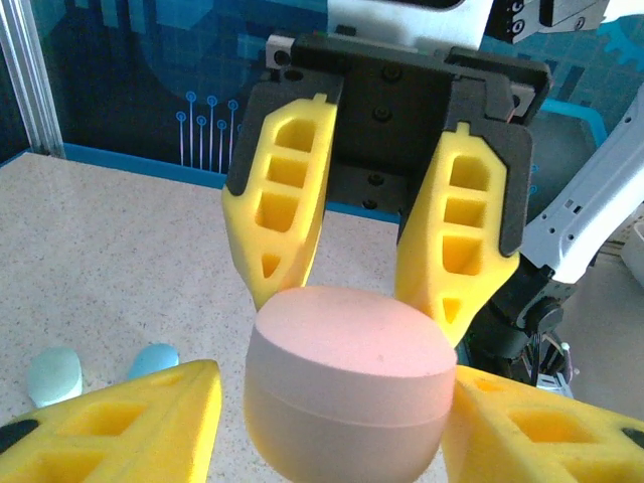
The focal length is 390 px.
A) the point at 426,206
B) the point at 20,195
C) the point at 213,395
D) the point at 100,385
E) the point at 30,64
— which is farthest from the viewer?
the point at 30,64

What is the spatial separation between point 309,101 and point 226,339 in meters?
0.377

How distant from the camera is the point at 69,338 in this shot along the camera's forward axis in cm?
40.8

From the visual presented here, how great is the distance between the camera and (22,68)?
63.1 centimetres

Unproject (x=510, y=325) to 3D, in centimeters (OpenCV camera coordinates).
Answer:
(20.9, 9.4, 43.1)

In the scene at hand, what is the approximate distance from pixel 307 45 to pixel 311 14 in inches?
20.94

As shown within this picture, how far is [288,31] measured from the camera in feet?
1.940

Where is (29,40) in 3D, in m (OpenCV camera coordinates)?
(-0.466, -0.319, 0.618)

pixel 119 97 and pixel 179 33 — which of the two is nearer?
pixel 179 33

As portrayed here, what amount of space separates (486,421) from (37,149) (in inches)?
34.15

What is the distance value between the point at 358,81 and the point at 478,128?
0.135ft

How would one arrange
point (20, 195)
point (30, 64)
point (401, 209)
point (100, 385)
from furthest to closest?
point (30, 64)
point (20, 195)
point (100, 385)
point (401, 209)

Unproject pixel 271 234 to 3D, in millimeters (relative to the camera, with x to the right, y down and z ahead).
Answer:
(-13, -2, 100)

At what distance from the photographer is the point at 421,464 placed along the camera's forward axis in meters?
0.064

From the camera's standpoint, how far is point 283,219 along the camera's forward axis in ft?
0.353

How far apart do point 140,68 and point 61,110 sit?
18.6 centimetres

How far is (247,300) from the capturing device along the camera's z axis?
49.3 cm

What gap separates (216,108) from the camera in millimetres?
672

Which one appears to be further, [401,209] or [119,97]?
[119,97]

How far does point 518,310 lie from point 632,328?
331 mm

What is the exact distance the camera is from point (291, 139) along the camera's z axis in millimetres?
113

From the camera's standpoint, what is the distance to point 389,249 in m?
0.632
